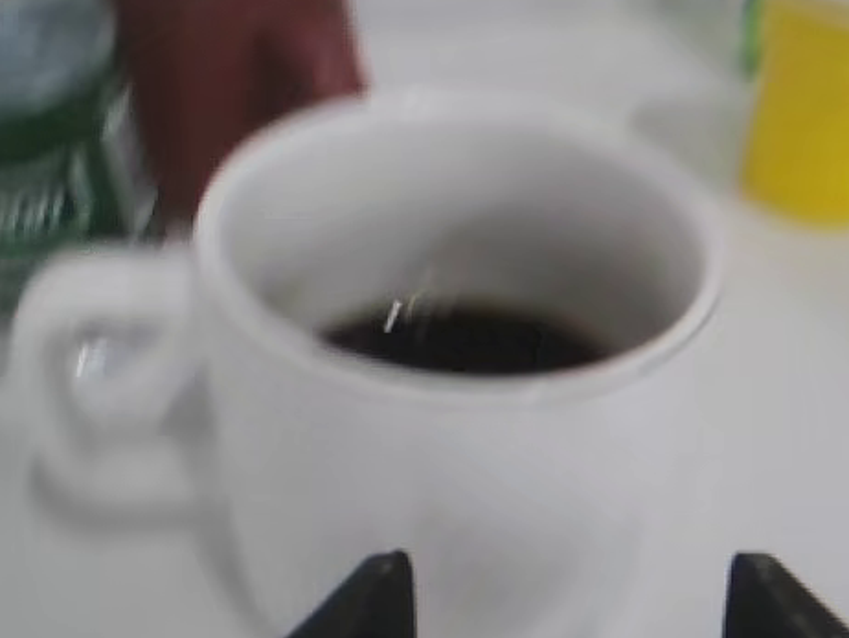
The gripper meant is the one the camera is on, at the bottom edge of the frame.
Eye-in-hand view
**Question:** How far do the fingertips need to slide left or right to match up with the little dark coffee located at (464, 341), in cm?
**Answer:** 2.1 centimetres to the left

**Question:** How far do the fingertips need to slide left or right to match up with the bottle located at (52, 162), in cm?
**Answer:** 10.1 centimetres to the left

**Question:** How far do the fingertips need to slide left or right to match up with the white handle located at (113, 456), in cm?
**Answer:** 8.5 centimetres to the left

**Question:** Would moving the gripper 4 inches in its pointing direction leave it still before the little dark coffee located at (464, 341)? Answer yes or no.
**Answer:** no

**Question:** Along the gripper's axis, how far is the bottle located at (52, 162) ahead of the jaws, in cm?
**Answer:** 8.2 centimetres

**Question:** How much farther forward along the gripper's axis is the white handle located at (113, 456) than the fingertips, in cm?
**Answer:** 5.3 centimetres

